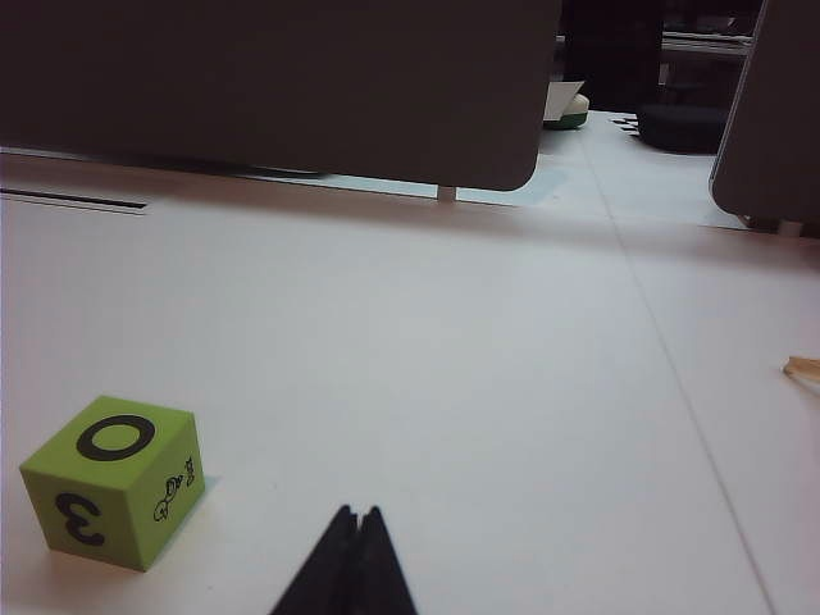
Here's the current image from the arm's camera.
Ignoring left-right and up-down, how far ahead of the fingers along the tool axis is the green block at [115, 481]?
10 cm
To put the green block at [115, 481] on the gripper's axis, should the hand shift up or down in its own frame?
down
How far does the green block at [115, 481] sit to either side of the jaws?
12 cm left
